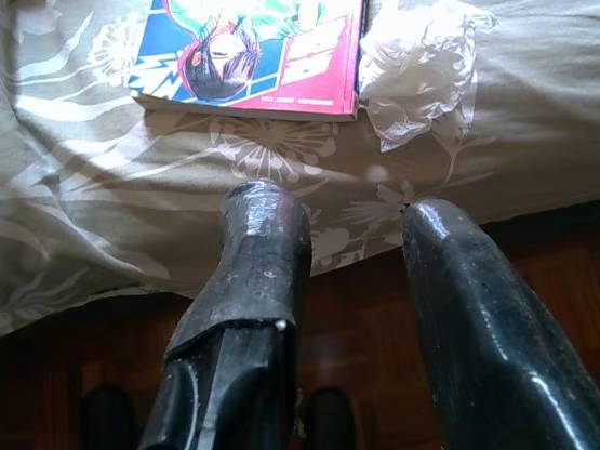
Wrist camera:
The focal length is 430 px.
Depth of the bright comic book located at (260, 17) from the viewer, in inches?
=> 11.7 in
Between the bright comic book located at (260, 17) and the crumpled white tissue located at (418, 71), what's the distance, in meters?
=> 0.115 m
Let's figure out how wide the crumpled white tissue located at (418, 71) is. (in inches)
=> 2.9 in
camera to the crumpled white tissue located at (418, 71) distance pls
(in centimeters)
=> 29.0 cm
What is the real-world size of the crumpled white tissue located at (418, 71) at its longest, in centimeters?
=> 11.4 cm
